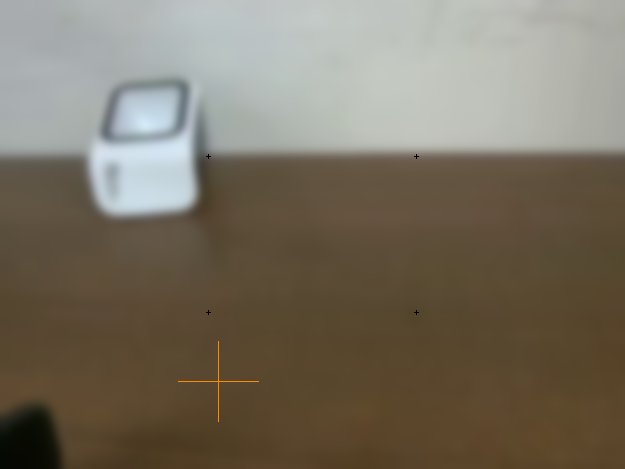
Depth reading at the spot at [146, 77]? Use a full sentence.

From where the picture was taken, the spot at [146, 77] is about 62.8 cm away.

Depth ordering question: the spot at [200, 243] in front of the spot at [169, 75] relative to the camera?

yes

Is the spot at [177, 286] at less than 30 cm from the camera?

no

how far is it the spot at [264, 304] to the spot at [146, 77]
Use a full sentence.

A straight line from the spot at [264, 304] to the spot at [146, 77] would be 33.0 cm long.

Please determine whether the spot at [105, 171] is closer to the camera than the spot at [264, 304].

no

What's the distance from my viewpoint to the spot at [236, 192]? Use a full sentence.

The estimated depth of the spot at [236, 192] from the camera is 57.6 cm.

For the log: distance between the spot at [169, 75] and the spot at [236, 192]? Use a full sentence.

Going straight from the spot at [169, 75] to the spot at [236, 192] covers 15.1 cm.

